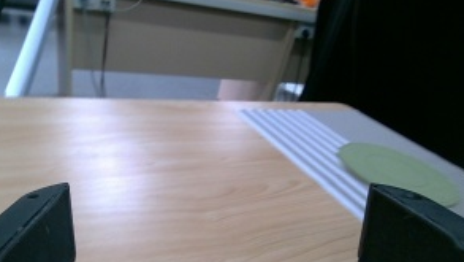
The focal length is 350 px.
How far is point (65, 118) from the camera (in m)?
0.444
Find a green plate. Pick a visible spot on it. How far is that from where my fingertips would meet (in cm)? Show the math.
Where the fingertips would meet: pixel (216, 204), depth ≈ 11.4 cm
Green plate: pixel (380, 165), depth ≈ 48.9 cm
Forward = object depth - fingertip depth = 48.9 - 11.4 = 37.5 cm
Right of the fingertips ≈ 26.8 cm
Down from the fingertips ≈ -2.9 cm
Distance = √(forward² + right² + down²) = √(37.5² + 26.8² + (-2.9)²) = 46.2 cm
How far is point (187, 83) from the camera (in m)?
2.540
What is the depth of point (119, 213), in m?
0.309
